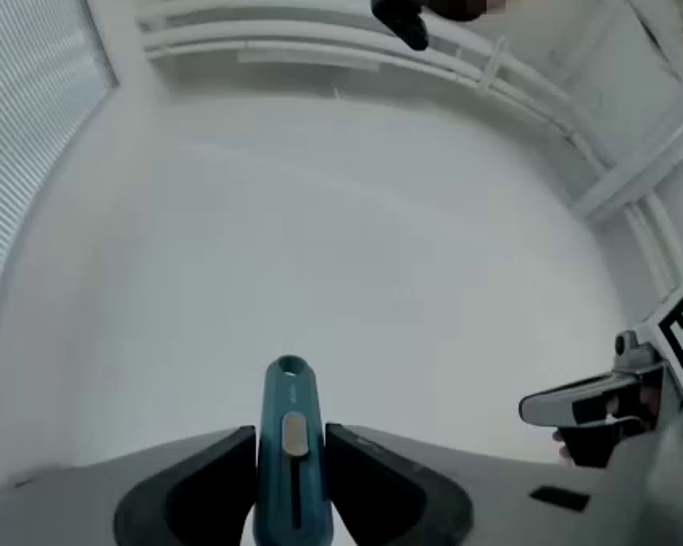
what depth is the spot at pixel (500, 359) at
75.6 centimetres

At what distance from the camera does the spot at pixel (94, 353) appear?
53.4 centimetres

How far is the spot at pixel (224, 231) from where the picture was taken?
84.0 centimetres

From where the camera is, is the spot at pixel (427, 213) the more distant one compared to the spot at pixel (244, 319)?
Yes

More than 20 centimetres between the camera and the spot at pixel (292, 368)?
No

